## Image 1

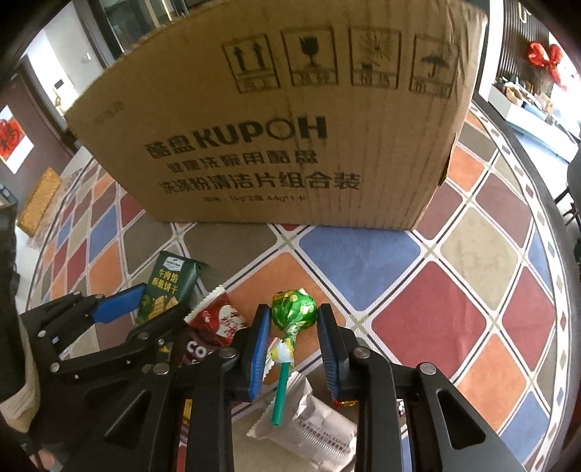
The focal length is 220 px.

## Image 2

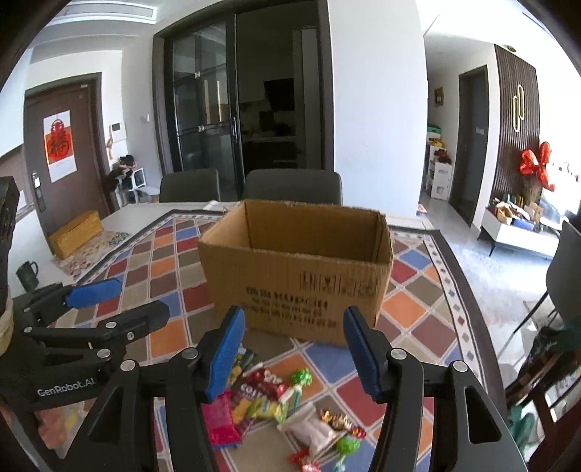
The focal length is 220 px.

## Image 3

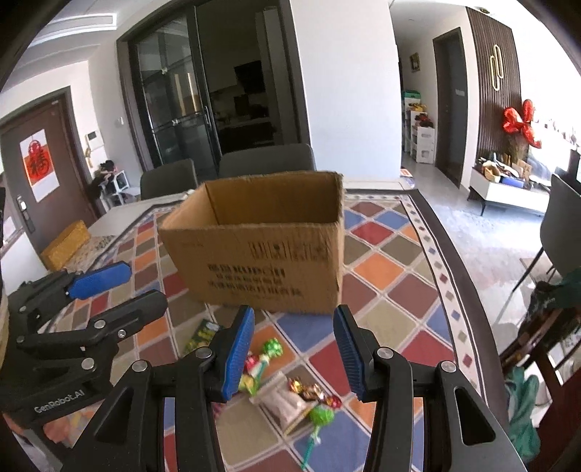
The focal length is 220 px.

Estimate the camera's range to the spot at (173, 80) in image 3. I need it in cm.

around 122.0 centimeters

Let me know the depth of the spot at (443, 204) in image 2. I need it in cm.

around 282.7 centimeters

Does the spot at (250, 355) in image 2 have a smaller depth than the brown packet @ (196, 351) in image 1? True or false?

false

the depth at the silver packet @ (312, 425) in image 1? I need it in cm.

around 8.6 centimeters

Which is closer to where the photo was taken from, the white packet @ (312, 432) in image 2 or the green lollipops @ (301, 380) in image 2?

the white packet

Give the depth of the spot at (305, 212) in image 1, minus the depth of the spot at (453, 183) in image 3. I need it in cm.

-212.5 centimeters

